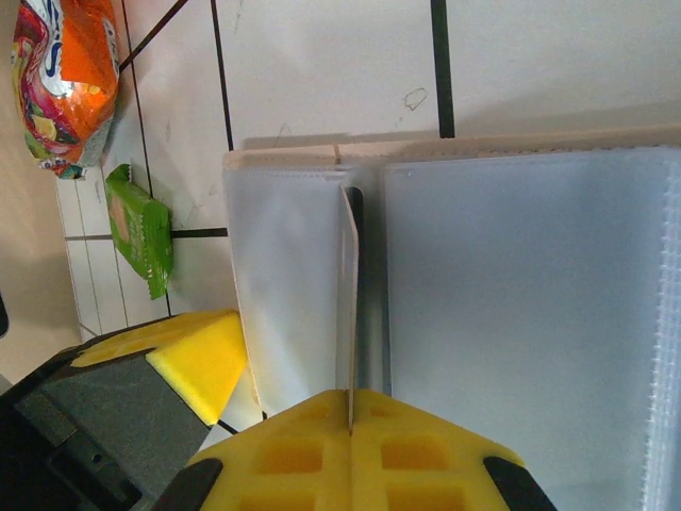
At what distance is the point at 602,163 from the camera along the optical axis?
0.066 metres

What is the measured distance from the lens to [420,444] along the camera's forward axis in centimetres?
7.0

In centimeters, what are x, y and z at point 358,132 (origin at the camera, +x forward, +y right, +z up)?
(11.5, 0.5, 3.5)

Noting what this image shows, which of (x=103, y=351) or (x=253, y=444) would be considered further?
(x=103, y=351)

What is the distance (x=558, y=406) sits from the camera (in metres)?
0.078

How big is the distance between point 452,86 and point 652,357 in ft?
0.211

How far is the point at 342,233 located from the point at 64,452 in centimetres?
12.4

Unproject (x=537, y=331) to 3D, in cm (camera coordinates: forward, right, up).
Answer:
(7.9, 3.7, -1.3)

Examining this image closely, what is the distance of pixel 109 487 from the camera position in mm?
150

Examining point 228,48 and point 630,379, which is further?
point 228,48

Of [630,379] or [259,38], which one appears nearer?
[630,379]

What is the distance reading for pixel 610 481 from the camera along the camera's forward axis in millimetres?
74

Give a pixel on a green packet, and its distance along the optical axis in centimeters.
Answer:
(138,230), 22.2 centimeters

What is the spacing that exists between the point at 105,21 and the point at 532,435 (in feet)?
0.905

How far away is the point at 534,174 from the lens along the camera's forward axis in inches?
2.93

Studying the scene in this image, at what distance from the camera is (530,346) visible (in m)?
0.080

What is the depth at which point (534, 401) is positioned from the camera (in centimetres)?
8.2

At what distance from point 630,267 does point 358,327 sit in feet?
0.213
